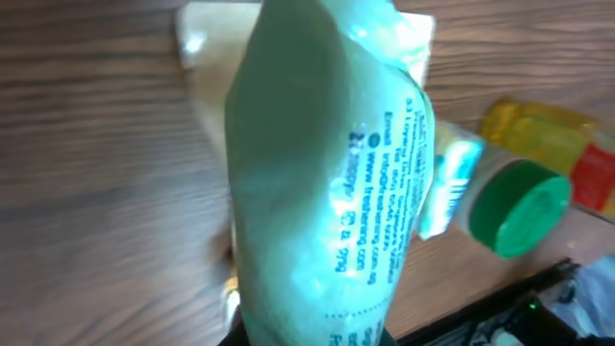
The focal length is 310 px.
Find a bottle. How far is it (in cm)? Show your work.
Pixel: (515, 200)
Edges: (491, 249), (534, 162)
Size in the image = √((534 − 491)² + (249 − 162)²) = 97 px
Real size ≈ 6.4 cm
Depth = focal length × real size ÷ size in the image = 310 × 6.4 ÷ 97 = 20.5 cm
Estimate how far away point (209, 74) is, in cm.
15.9
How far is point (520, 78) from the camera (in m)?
0.260
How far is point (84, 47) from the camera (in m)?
0.133
